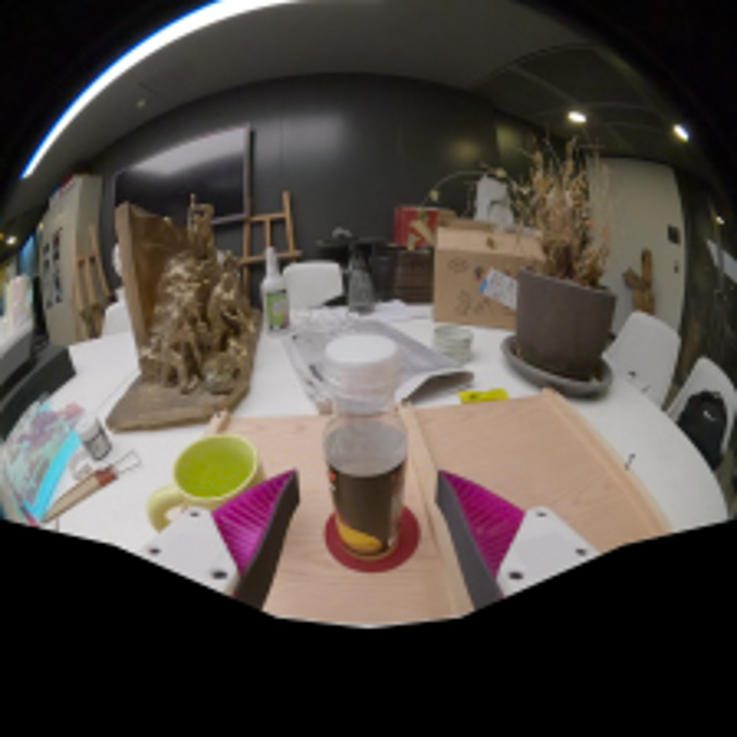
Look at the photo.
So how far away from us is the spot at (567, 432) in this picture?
about 351 millimeters
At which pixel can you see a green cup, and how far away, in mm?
(215, 475), 229 millimeters
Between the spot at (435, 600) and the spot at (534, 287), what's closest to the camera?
the spot at (435, 600)
